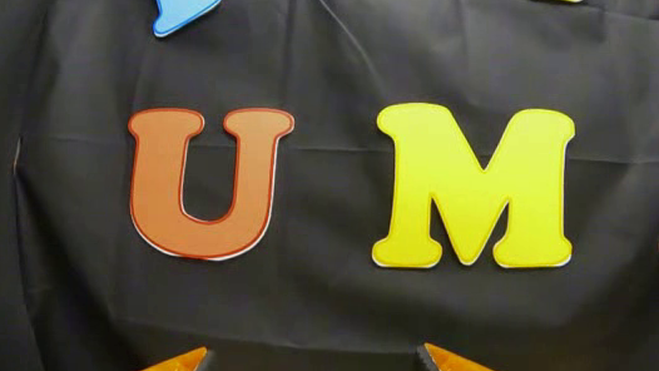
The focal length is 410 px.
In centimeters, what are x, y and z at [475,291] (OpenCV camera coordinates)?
(22.6, 18.5, 57.0)

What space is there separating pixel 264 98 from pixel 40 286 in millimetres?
571

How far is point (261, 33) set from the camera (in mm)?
682

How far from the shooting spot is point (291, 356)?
57.7 centimetres

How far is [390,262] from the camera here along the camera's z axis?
1.905ft

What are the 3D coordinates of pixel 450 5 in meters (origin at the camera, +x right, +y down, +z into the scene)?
(0.232, -0.391, 0.670)

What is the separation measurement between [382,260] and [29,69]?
0.790 meters

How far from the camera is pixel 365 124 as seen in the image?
2.029 feet

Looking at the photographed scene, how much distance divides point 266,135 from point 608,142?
59.4cm

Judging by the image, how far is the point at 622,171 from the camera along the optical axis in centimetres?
56.7

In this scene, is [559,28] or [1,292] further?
[559,28]

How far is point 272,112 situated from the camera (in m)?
0.620

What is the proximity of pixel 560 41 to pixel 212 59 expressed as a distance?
0.666m

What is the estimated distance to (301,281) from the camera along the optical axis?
0.585 metres

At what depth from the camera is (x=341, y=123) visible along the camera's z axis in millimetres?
622

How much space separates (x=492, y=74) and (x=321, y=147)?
0.335 metres

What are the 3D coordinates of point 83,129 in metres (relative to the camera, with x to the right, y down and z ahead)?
(-0.442, -0.115, 0.616)

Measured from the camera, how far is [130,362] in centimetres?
59.6

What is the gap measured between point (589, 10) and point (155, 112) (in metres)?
0.893
